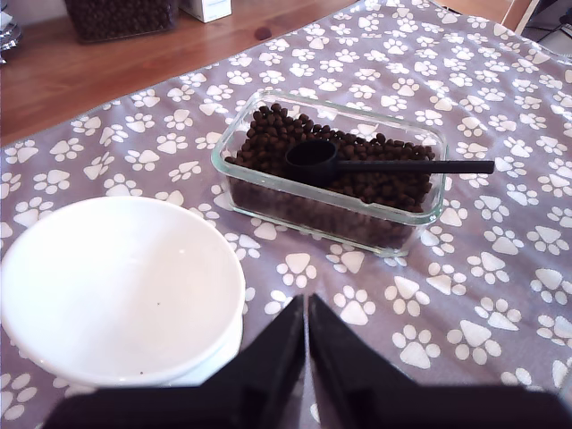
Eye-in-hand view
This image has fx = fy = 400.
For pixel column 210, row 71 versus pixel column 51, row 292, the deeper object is pixel column 210, row 71.
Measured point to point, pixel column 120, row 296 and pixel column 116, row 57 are 0.397m apart.
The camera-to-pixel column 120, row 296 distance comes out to 0.261m.
